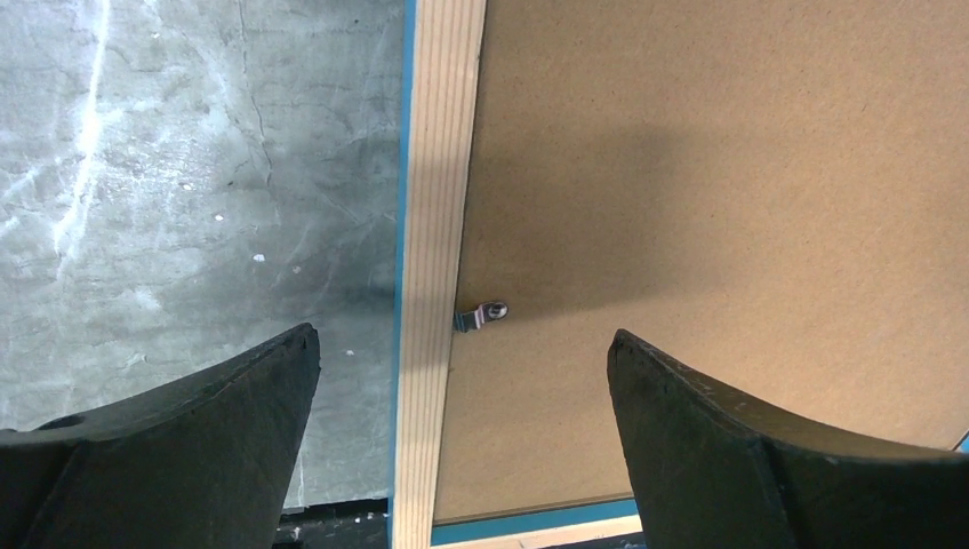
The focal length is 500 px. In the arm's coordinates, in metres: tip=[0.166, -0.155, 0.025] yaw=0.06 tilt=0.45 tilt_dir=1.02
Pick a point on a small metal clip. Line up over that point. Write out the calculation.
Small metal clip: pixel (493, 311)
Spot straight below the gripper: (453, 310)
Gap right in the image ≈ 0.013 m
Gap up in the image ≈ -0.003 m
Image right, in the arm's axes = (cos(yaw), sin(yaw)) = (cos(0.06), sin(0.06)) = (0.998, 0.060)
Image up, in the arm's axes = (-sin(yaw), cos(yaw)) = (-0.060, 0.998)
Move = gap right × image right + gap up × image up = 0.013 × (0.998, 0.060) + (-0.003) × (-0.060, 0.998) = (0.013, -0.002) m
New position = tip + move = (0.166, -0.155) + (0.013, -0.002) = (0.179, -0.157) m
Distance to move = √(0.013² + (-0.002)²) = 0.013 m
Lined up before the move (within 0.02 m)? 0.013 < 0.02, so yes
